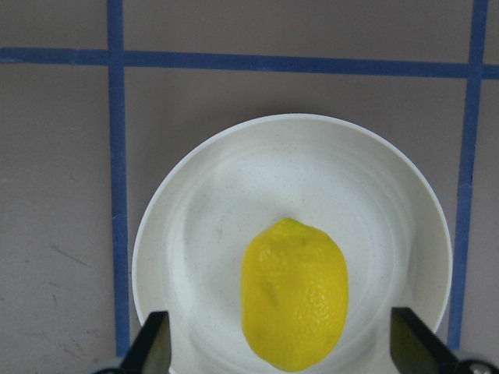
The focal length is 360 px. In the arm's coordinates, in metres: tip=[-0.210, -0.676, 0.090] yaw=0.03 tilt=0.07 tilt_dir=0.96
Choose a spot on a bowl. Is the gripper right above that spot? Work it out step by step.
Bowl: at (320, 171)
Spot straight below the gripper: (272, 298)
Error right in the picture ≈ 0.038 m
Error up in the picture ≈ 0.063 m
Picture right, in the arm's axes = (cos(yaw), sin(yaw)) = (cos(0.03), sin(0.03)) = (1.000, 0.030)
Picture up, in the arm's axes = (-sin(yaw), cos(yaw)) = (-0.030, 1.000)
Move = error right × picture right + error up × picture up = 0.038 × (1.000, 0.030) + 0.063 × (-0.030, 1.000) = (0.036, 0.064) m
Target = tip + move = (-0.210, -0.676) + (0.036, 0.064) = (-0.174, -0.612) m
Distance to move = √(0.036² + 0.064²) = 0.073 m
Lined up (within 0.02 m)? 0.073 ≥ 0.02, so no
